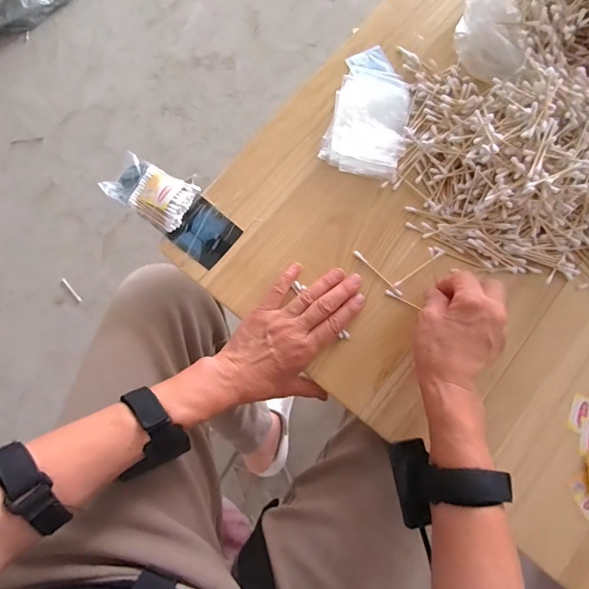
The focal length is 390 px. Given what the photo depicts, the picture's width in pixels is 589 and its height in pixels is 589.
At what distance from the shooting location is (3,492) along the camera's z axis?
265 millimetres

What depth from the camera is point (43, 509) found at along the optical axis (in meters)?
0.277

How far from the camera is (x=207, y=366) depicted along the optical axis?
1.239 ft

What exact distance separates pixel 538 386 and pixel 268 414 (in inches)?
18.45

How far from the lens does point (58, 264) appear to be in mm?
959

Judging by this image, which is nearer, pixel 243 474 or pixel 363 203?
pixel 363 203

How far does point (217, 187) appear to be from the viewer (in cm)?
45.5

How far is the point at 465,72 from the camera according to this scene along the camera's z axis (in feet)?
1.580

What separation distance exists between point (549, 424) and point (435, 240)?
0.752ft

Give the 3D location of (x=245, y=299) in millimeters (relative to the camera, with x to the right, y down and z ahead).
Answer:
(-55, 6, 431)

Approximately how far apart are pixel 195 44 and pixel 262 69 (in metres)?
0.192

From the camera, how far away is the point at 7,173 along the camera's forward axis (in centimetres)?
100.9

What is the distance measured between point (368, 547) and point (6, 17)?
4.663 ft

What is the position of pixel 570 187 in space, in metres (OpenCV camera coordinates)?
(0.289, -0.113, 0.409)

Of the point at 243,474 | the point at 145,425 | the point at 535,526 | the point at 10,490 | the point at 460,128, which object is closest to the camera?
the point at 10,490

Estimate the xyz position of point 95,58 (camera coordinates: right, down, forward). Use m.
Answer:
(-0.540, -0.639, 1.056)

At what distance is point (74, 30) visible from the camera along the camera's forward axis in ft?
3.467

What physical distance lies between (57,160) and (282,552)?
1022 millimetres

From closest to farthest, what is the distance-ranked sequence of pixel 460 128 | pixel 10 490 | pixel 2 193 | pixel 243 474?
1. pixel 10 490
2. pixel 460 128
3. pixel 243 474
4. pixel 2 193

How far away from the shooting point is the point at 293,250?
443 mm

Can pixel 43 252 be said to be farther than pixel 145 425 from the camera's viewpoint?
Yes

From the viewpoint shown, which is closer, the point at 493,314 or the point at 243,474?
the point at 493,314

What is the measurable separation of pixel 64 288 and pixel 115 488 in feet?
2.394
